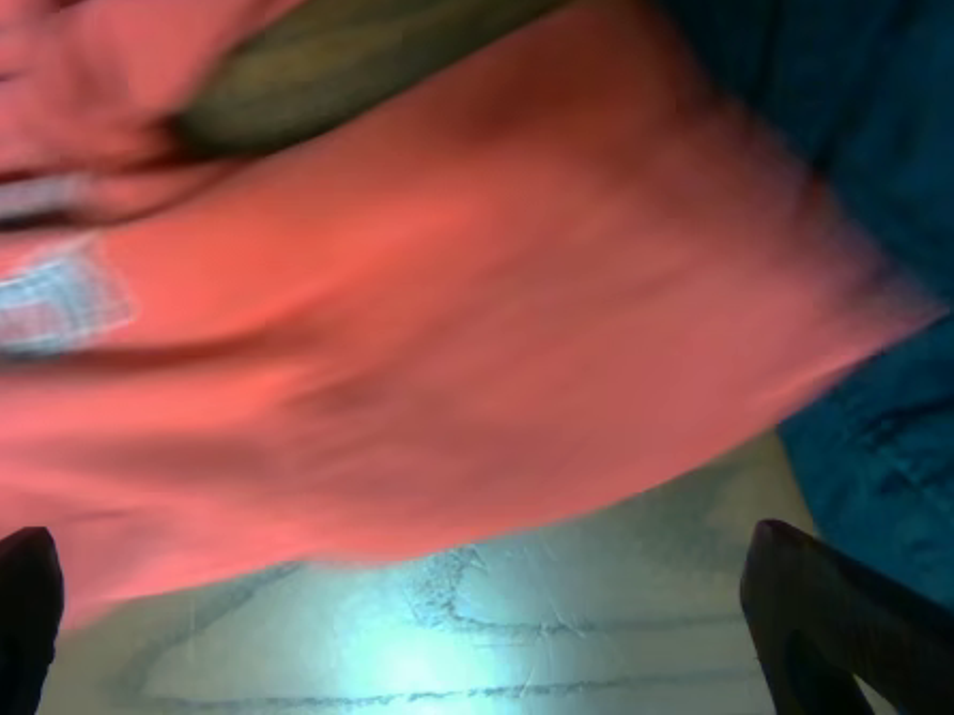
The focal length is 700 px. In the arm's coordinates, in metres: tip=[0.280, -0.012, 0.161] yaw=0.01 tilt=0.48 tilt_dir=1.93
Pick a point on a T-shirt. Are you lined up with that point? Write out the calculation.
T-shirt: at (371, 343)
Spot straight below the gripper: (476, 428)
Gap right in the image ≈ -0.042 m
Gap up in the image ≈ 0.032 m
Image right, in the arm's axes = (cos(yaw), sin(yaw)) = (cos(0.01), sin(0.01)) = (1.000, 0.010)
Image up, in the arm's axes = (-sin(yaw), cos(yaw)) = (-0.010, 1.000)
Move = gap right · image right + gap up · image up = -0.042 · (1.000, 0.010) + 0.032 · (-0.010, 1.000) = (-0.042, 0.032) m
New position = tip + move = (0.280, -0.012) + (-0.042, 0.032) = (0.238, 0.020) m
Length of the move = √((-0.042)² + 0.032²) = 0.053 m
Lined up (within 0.02 m)? 0.053 ≥ 0.02, so no
